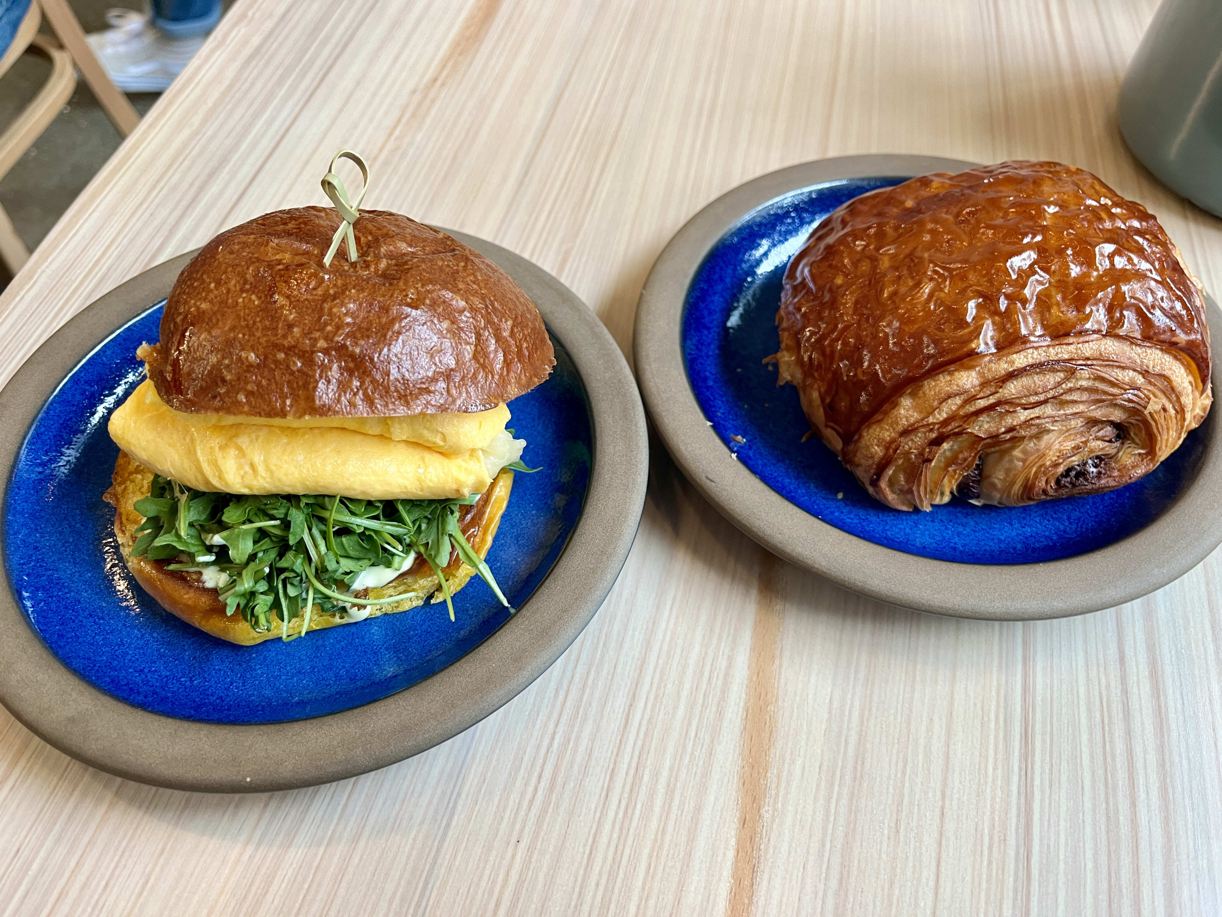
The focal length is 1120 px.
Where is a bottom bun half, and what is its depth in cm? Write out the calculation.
Pixel: (234, 625)
Opposite edges: (127, 566), (487, 555)
Size in pixels = sqrt((487 - 127)^2 + (566 - 555)^2) = 360 px
Physical size: about 11.0 cm
Distance from the camera = focal length * physical size / size in pixels = 1120 * 11.0 / 360 = 34.2 cm
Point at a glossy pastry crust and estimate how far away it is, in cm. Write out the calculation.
Pixel: (993, 337)
Opposite edges: (777, 323), (1206, 345)
Size in pixels = sqrt((1206 - 777)^2 + (345 - 323)^2) = 430 px
Physical size: about 13.4 cm
Distance from the camera = focal length * physical size / size in pixels = 1120 * 13.4 / 430 = 34.9 cm
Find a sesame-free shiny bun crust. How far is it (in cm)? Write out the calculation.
Pixel: (342, 324)
Opposite edges: (163, 324), (544, 328)
Size in pixels = sqrt((544 - 163)^2 + (328 - 324)^2) = 381 px
Physical size: about 10.6 cm
Distance from the camera = focal length * physical size / size in pixels = 1120 * 10.6 / 381 = 31.2 cm
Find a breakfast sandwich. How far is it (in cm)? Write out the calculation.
Pixel: (323, 423)
Opposite edges: (165, 607), (473, 251)
Size in pixels = sqrt((473 - 165)^2 + (607 - 251)^2) = 471 px
Physical size: about 13.8 cm
Distance from the camera = focal length * physical size / size in pixels = 1120 * 13.8 / 471 = 32.8 cm
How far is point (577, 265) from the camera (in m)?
0.462
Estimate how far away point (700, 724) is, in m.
0.334
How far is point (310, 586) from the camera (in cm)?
33.2
